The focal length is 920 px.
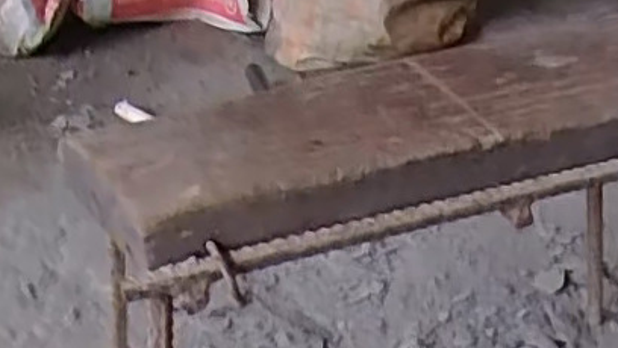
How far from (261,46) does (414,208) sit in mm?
978

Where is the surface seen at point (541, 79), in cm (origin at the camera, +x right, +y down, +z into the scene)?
(13.7, -5.6, 53.3)

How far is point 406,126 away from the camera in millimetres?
492

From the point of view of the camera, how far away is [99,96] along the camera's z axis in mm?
1295

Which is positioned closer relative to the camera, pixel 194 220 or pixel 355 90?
pixel 194 220

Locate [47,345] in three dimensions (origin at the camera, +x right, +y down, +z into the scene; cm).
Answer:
(-22.9, 15.1, 84.6)

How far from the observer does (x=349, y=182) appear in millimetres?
460

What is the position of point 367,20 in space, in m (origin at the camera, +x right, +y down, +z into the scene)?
(0.084, -0.221, 1.313)

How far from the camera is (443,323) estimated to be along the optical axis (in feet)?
2.693

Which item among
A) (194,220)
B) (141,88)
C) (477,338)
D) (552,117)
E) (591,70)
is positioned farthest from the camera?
(141,88)

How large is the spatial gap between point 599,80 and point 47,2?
3.368 feet

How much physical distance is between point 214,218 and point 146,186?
37 mm

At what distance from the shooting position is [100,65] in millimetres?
1388

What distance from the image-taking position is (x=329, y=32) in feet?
4.346

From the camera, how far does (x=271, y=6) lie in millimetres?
1398

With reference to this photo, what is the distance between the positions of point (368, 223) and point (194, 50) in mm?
1040

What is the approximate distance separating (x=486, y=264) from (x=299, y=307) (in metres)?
0.190

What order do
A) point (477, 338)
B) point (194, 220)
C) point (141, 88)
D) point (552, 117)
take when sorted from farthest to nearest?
point (141, 88), point (477, 338), point (552, 117), point (194, 220)

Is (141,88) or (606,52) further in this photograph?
(141,88)

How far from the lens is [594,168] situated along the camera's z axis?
0.505 meters

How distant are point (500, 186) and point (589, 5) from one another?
43.85 inches

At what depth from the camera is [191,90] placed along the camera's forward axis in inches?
52.95

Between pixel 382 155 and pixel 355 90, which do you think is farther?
pixel 355 90
